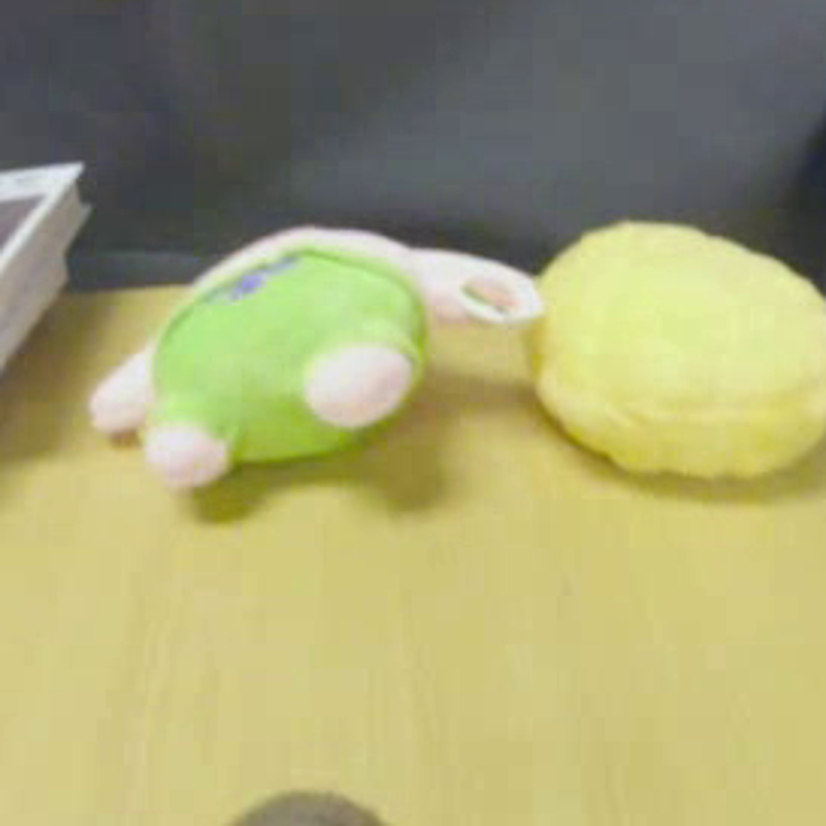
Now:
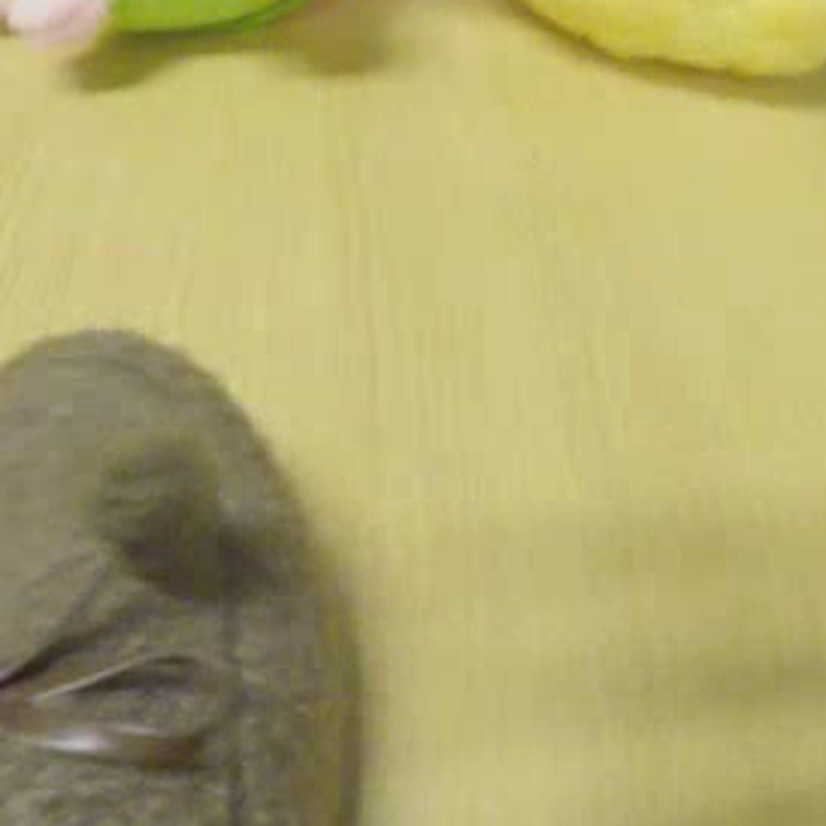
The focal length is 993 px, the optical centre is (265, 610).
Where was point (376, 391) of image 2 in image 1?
[458, 804]
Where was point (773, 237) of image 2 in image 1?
[756, 639]
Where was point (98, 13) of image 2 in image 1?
[219, 459]
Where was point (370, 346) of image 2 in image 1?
[451, 766]
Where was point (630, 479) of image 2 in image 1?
out of view
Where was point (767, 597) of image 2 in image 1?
out of view
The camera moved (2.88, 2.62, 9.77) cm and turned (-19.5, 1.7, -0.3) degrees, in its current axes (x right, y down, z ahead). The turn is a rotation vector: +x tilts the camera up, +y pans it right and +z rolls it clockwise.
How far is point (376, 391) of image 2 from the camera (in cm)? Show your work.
In image 1: (458, 804)
Lens distortion: too large to triangulate
Depth by eye ≈ 25.5 cm
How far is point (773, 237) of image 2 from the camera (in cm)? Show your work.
In image 1: (756, 639)
Lens distortion: too large to triangulate
Depth by eye ≈ 27.7 cm
